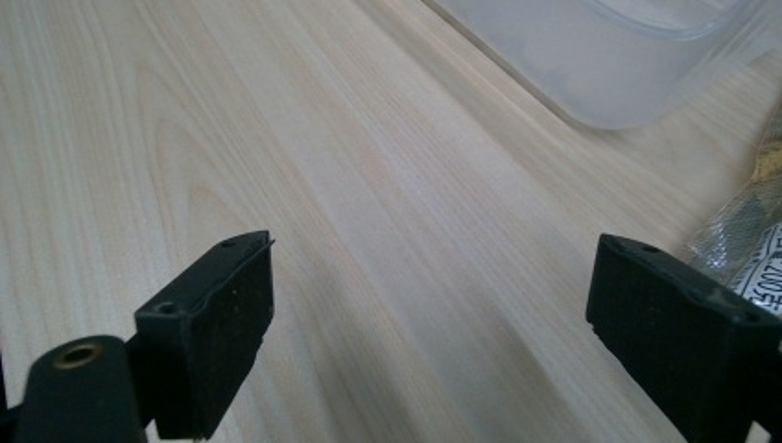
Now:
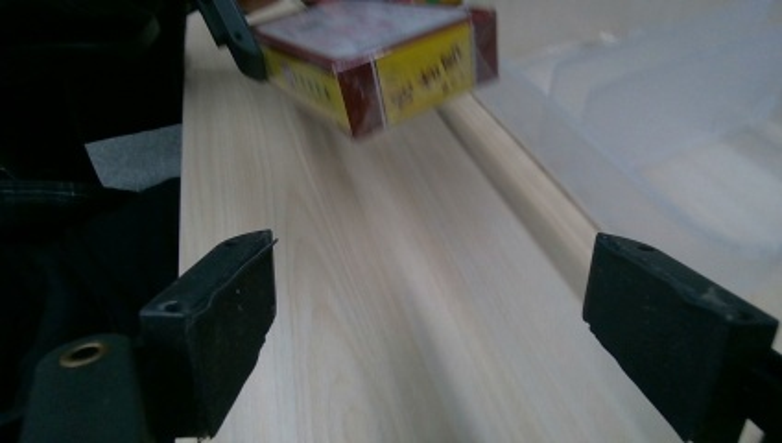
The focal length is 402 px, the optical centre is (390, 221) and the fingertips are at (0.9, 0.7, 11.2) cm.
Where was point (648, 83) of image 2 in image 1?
out of view
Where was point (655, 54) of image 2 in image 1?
out of view
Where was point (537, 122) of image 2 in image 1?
out of view
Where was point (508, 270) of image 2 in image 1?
[421, 124]
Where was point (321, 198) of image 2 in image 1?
[183, 68]
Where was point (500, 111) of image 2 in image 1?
out of view
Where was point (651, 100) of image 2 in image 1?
out of view
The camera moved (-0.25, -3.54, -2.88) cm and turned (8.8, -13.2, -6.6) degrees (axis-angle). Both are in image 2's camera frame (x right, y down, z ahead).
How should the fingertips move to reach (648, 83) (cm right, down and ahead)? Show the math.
Same point in image 1: out of view, so can't triangulate
Estimated depth ~ 17.8 cm
Right of the camera = (x - centre x) * depth / focal length = (648 - 390) * 17.8 / 402 = 11.4 cm
Down from the camera = (y - centre y) * depth / focal length = (83 - 221) * 17.8 / 402 = -6.1 cm
Offset = (right, down, depth) - fingertips = (11.4, -6.1, 17.8) - (0.9, 0.7, 11.2) = (10.5, -6.8, 6.6) cm
Would closing now pinch that exact spot? no
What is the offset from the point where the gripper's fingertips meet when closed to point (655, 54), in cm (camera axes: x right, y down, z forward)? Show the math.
Same point in image 1: out of view, so can't triangulate
Estimated depth ~ 19.7 cm
Right of the camera ~ 13.1 cm
Down from the camera ~ -8.3 cm
Offset = (right, down, depth) - fingertips = (13.1, -8.3, 19.7) - (0.9, 0.7, 11.2) = (12.2, -9.0, 8.5) cm
Would closing now pinch that exact spot? no
